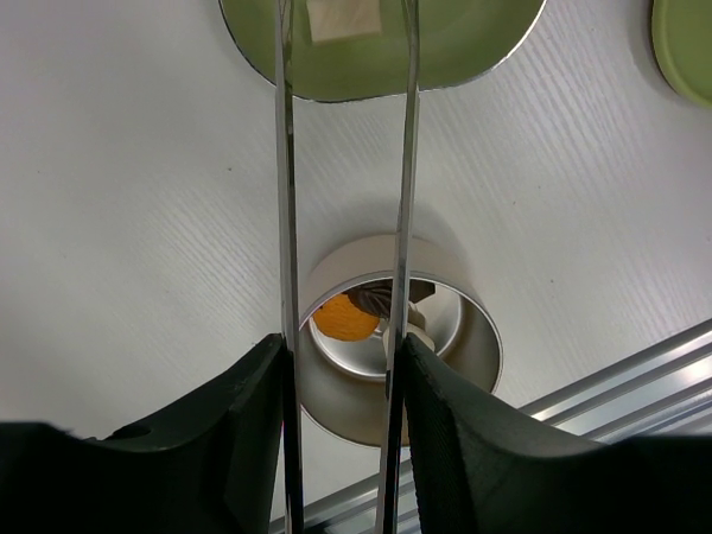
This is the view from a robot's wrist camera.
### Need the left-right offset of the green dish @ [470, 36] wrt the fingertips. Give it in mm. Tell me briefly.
About 62 mm to the right.

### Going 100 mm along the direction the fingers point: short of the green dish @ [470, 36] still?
yes

